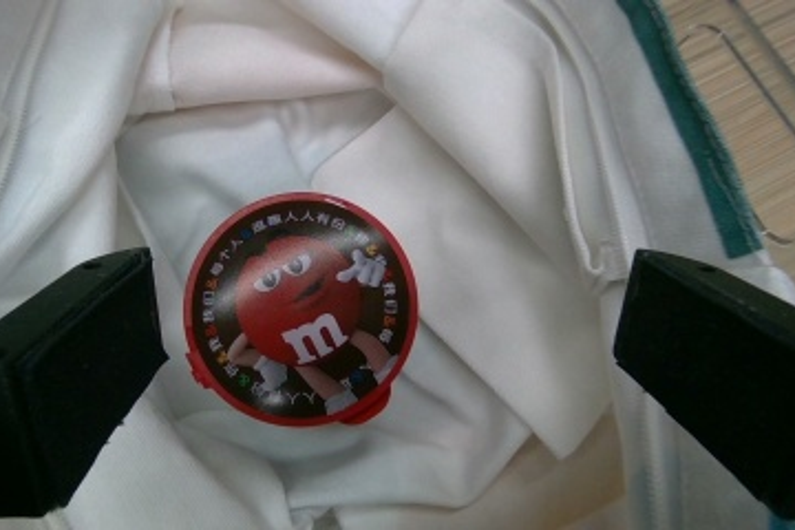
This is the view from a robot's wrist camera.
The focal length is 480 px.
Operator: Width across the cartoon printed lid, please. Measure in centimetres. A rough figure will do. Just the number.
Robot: 6
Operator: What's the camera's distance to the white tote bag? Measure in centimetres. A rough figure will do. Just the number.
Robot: 17
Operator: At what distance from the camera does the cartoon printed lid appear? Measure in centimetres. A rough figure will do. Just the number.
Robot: 13
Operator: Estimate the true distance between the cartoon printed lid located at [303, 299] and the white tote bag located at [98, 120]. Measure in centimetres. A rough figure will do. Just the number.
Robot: 11
